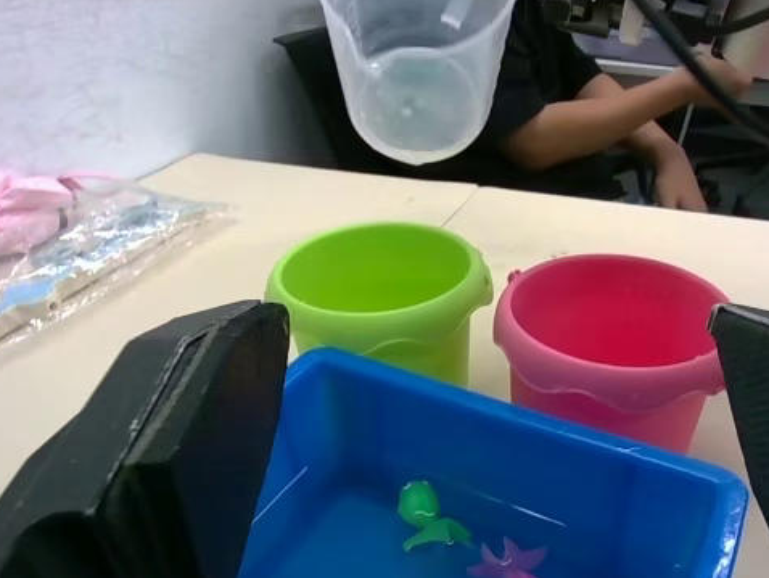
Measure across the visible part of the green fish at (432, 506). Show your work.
Real span ≈ 2.4 cm
Opposite edges: (430, 485), (436, 541)
Span in pixels = sqrt((436 - 430)^2 + (541 - 485)^2) = 56 px
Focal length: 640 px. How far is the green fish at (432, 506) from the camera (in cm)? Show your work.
Depth = focal length * real span / span in pixels = 640 * 2.4 / 56 = 27.4 cm
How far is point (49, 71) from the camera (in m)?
0.624
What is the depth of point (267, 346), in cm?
8.6
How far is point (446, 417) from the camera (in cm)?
25.6
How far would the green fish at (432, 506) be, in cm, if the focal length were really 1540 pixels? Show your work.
Depth = focal length * real span / span in pixels = 1540 * 2.4 / 56 = 66.0 cm
